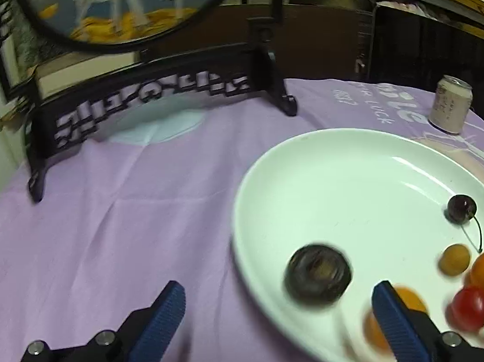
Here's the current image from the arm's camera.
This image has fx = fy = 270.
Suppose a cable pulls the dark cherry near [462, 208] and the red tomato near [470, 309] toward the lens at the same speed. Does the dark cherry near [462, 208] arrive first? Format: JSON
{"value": "no"}
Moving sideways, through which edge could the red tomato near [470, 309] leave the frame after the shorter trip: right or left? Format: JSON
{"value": "right"}
